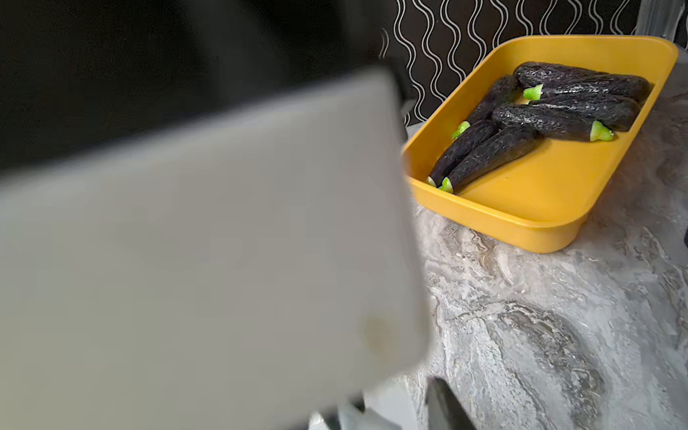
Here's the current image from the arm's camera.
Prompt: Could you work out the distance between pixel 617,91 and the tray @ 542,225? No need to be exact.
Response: 10 inches

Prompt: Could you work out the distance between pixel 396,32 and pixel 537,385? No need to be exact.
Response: 21 inches

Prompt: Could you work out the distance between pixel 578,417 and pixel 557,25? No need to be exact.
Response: 23 inches

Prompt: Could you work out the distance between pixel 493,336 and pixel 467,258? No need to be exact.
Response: 4 inches

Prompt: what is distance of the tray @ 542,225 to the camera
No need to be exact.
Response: 13 inches

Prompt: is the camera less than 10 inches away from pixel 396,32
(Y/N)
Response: N

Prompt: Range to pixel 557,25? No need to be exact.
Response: 22 inches

